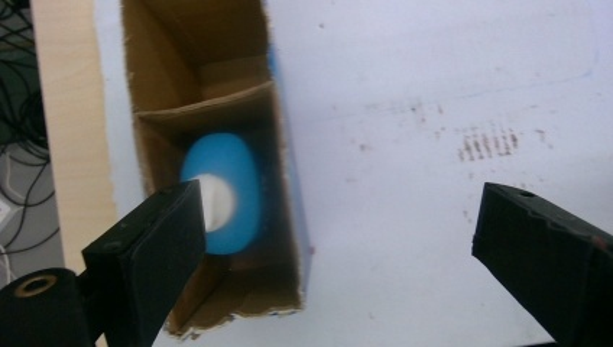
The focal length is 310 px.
If you measured from the camera, how much farther would the point at (20, 87) be than the cardboard divider near (210, 109) (mm)? Format: JSON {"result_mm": 796}
What's the distance to the bottle near (224, 193) from the camera position (mm)? Format: JSON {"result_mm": 201}
which is deeper the point at (506, 259) or the point at (399, 120)
Format: JSON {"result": "point at (399, 120)"}
Please verify whether the lens is less than 200 mm from the point at (318, 219). Format: JSON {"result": false}
Camera distance of the point at (327, 219) (mm)? Format: JSON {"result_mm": 371}
From the camera, how far is the point at (301, 315) (mm)? Format: JSON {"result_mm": 368}
